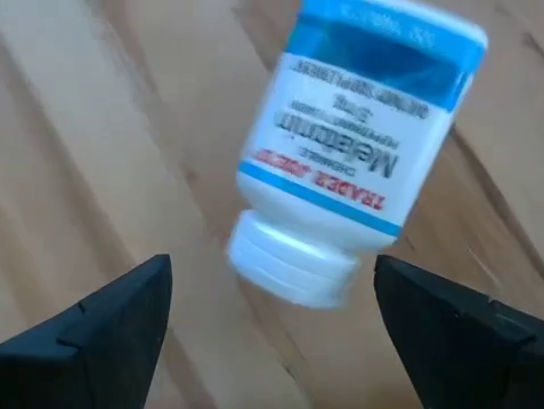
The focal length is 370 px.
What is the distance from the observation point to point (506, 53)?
130 mm

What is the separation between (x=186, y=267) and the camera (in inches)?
6.14

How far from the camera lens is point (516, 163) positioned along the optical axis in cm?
13.3

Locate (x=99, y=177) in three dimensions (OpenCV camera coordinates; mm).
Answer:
(-76, -12, 159)

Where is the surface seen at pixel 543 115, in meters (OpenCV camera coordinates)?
(0.091, -0.030, 0.131)

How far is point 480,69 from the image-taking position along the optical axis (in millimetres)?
132

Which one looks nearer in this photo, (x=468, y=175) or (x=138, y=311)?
(x=138, y=311)

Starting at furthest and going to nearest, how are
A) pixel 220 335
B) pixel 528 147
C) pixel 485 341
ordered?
pixel 220 335 → pixel 528 147 → pixel 485 341

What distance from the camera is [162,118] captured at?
152mm

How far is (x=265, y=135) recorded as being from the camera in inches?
4.13

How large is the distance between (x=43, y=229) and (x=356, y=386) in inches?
6.04

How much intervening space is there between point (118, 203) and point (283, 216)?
8.9cm

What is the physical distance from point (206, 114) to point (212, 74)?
1.6 centimetres

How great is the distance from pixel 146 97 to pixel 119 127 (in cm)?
1.8

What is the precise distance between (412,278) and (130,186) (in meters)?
0.12

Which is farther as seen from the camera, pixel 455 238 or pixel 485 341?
pixel 455 238

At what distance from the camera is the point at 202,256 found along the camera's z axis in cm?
15.5

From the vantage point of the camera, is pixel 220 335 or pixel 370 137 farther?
pixel 220 335

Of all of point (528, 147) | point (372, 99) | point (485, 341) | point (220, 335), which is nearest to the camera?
point (485, 341)

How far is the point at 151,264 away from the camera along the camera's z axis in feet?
0.31

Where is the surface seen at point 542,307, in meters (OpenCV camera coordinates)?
(0.094, 0.036, 0.136)

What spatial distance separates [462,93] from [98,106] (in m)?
0.14

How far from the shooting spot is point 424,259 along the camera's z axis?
0.461 feet
